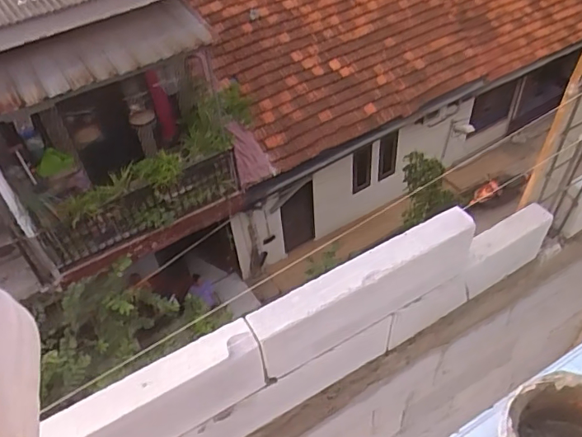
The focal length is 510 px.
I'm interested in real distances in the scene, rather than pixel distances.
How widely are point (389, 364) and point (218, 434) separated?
0.551 metres

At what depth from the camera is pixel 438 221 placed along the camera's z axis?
1.191 metres

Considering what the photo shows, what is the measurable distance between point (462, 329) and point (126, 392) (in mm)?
1078

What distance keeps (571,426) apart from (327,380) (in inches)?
22.15

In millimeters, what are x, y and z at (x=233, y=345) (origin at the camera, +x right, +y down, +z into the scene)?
(-114, 252, 1023)

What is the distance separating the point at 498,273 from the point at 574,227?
0.338 m

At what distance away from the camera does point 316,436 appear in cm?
152.8

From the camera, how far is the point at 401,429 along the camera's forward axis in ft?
6.374

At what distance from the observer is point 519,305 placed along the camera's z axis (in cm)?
176.4

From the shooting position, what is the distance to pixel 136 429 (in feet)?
3.238

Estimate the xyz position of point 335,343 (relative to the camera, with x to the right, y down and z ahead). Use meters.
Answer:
(0.105, 0.296, 1.218)

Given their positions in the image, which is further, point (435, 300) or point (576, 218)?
point (576, 218)

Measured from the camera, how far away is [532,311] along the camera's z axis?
187.2cm

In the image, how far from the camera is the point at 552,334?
216.9 cm

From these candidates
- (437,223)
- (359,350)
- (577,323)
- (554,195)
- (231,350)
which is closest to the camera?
(231,350)

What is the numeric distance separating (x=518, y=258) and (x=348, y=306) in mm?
651

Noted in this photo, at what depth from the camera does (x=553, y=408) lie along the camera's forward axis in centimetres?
117.3

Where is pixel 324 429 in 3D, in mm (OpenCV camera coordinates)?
(99, 630, 1529)

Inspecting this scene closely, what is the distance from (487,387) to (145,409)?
5.252 ft

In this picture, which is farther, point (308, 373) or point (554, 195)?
point (554, 195)

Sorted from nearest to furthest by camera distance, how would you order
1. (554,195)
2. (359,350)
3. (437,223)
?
(437,223) < (359,350) < (554,195)

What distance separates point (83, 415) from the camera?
953 millimetres

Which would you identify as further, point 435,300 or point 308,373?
point 435,300
